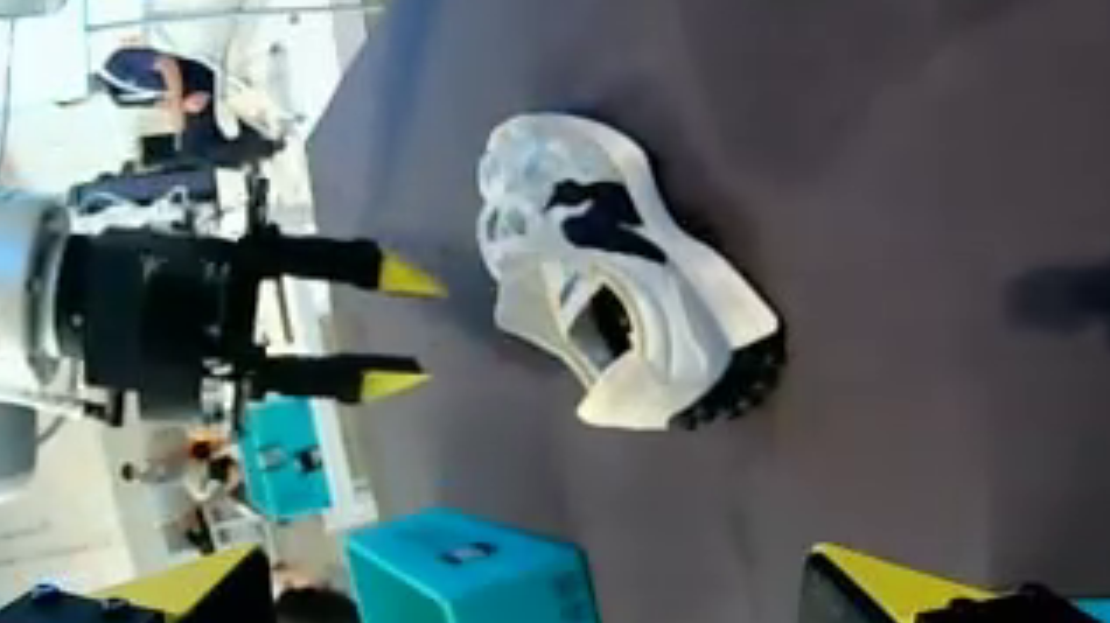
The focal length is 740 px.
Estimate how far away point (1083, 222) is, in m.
0.257
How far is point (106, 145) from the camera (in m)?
4.807
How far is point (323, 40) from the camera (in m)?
3.105
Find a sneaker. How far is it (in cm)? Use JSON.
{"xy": [618, 267], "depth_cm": 42.9}
